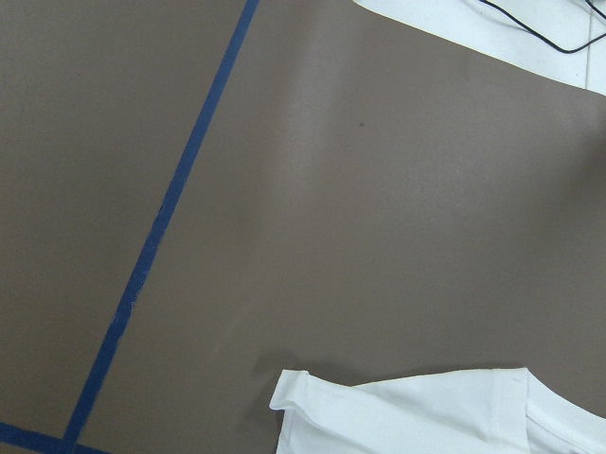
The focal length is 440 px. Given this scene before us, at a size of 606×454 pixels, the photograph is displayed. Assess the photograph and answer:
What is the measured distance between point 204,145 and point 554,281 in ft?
0.98

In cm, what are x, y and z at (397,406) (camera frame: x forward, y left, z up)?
(30.5, -6.5, -12.3)

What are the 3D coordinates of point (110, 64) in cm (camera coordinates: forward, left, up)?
(34.1, 15.0, 12.8)

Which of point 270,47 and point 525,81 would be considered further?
point 525,81

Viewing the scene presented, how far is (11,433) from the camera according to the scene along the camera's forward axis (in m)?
0.26

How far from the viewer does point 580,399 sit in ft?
1.09

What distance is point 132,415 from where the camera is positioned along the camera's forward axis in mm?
275

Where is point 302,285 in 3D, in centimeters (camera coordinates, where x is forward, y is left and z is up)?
(31.9, 0.1, -4.0)

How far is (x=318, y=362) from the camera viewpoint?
305 mm

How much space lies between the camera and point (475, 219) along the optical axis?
1.182ft

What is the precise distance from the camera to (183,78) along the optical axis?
1.143 feet

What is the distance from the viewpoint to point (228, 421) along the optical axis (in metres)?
0.28

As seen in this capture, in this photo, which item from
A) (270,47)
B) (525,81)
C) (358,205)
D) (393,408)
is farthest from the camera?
(525,81)

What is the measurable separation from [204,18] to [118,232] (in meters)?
0.20

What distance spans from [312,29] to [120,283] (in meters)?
0.26

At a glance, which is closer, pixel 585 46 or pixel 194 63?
pixel 194 63

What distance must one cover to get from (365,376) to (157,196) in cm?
19.6

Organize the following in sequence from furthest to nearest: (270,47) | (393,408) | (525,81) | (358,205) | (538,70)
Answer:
(538,70), (525,81), (270,47), (358,205), (393,408)

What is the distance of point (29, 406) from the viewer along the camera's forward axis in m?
0.27

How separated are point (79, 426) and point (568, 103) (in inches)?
18.82

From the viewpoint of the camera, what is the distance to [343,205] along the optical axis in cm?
34.3

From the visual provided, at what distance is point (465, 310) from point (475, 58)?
0.778ft

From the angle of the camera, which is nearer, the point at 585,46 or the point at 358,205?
the point at 358,205
